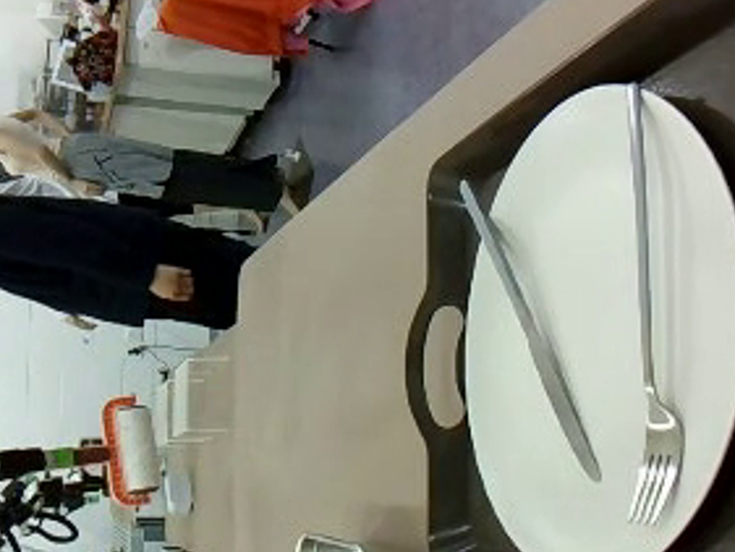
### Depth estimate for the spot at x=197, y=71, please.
around 409.3 centimeters

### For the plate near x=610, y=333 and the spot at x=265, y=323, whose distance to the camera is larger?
the spot at x=265, y=323

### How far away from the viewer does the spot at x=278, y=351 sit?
around 114.7 centimeters

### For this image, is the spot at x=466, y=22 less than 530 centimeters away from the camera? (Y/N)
Y

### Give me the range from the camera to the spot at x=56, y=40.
around 429.3 centimeters

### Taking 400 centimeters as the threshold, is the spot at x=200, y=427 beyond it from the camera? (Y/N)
N

